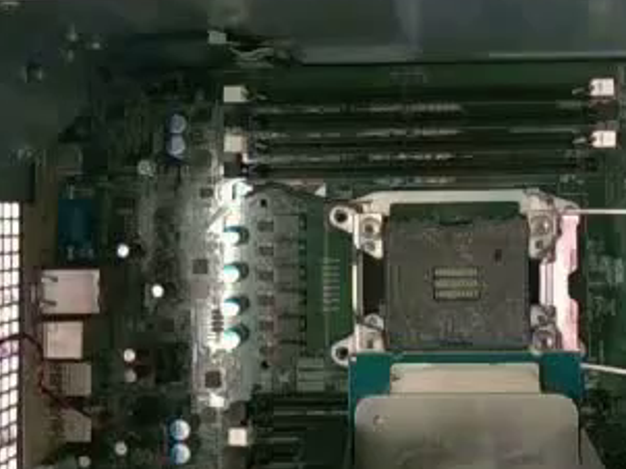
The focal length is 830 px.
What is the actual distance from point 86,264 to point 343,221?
102 millimetres

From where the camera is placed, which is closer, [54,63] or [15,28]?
[15,28]

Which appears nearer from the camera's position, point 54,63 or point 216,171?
point 54,63

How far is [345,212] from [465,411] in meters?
0.189

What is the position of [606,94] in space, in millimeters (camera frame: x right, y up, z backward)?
(116, 55, -311)

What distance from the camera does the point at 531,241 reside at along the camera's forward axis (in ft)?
1.077

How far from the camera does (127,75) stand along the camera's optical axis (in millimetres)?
353

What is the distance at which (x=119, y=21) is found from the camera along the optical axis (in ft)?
0.908

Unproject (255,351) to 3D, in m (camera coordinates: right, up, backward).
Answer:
(-0.022, -0.047, -0.350)

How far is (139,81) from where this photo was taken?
0.354 meters

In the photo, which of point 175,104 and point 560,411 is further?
point 175,104

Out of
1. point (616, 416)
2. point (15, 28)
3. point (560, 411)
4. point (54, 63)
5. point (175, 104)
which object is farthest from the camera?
point (175, 104)

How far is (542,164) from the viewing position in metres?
0.328

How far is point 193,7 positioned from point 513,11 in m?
0.103

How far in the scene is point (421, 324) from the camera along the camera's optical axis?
33.7 centimetres

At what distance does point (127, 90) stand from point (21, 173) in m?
0.059

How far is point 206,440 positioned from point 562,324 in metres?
0.152

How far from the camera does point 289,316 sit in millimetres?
342

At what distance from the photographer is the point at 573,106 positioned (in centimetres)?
32.4

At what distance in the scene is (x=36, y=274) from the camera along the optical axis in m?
0.332

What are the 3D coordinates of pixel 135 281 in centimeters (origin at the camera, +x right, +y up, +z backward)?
(-7.2, -1.8, -35.7)

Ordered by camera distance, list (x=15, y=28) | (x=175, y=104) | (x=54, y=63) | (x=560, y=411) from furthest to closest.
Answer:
(x=175, y=104)
(x=54, y=63)
(x=15, y=28)
(x=560, y=411)

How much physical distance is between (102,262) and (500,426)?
0.218 m
